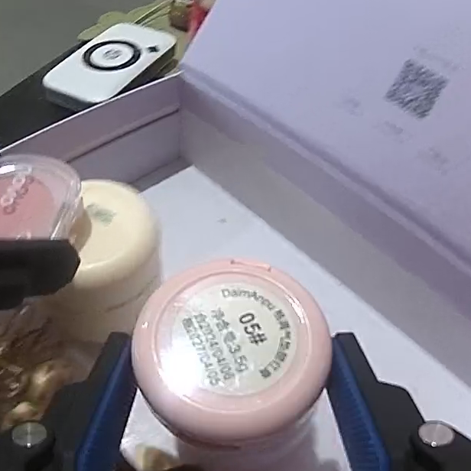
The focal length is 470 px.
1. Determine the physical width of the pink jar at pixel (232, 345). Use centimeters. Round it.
Approx. 5 centimeters.
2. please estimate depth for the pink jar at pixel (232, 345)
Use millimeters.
Approx. 107 millimeters.
